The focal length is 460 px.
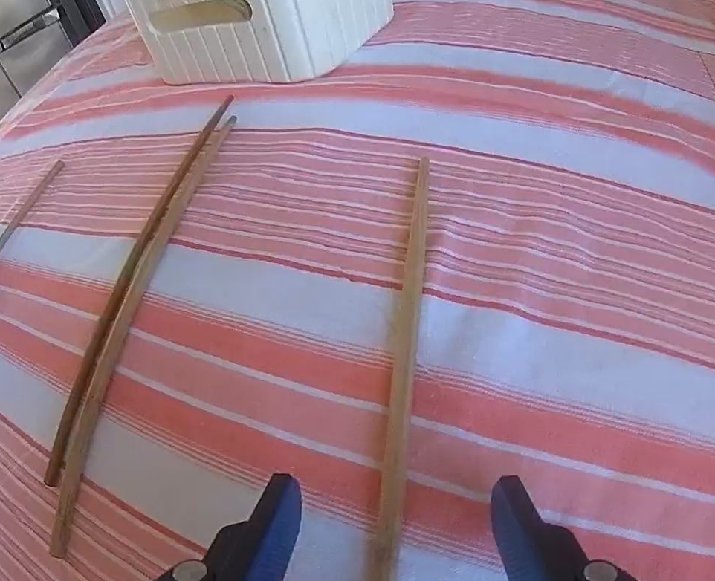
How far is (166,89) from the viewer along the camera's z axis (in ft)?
1.00

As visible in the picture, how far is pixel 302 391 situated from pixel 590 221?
13.0 centimetres

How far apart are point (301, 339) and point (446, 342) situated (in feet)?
0.17

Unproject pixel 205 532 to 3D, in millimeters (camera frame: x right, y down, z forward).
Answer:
(-50, 75, 126)

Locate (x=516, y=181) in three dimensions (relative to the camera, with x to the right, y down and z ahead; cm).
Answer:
(6.7, -4.8, 18.4)

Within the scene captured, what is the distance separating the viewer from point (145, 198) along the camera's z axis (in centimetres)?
22.8

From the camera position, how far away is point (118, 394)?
16.1cm

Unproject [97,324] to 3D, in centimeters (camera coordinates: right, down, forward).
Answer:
(-11.7, 1.1, 18.1)

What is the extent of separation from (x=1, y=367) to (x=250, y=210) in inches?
6.22

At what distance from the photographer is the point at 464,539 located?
11.2 cm

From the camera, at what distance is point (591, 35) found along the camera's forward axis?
255 millimetres

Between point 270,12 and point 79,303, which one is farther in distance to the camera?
point 270,12

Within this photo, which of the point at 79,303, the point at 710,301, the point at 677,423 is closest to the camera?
the point at 677,423

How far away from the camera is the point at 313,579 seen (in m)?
0.11

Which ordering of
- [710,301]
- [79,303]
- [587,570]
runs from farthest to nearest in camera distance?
[79,303], [710,301], [587,570]

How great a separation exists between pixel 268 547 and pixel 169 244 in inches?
6.07

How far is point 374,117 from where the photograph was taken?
8.89 inches

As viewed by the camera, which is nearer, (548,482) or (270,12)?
(548,482)

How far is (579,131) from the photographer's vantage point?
0.20 m

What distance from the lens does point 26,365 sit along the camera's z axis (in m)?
0.18

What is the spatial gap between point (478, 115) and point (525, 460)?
0.17 m

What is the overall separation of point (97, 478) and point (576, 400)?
0.17 metres

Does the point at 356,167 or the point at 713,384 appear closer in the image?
the point at 713,384
